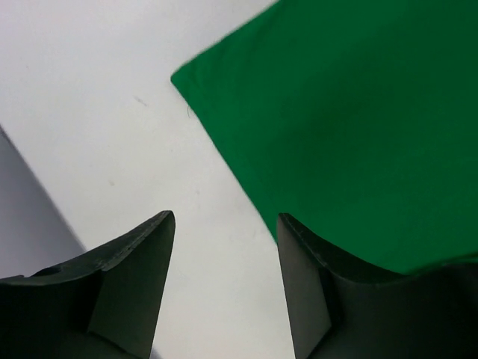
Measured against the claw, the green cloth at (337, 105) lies right.
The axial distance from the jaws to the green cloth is 13.9 cm.
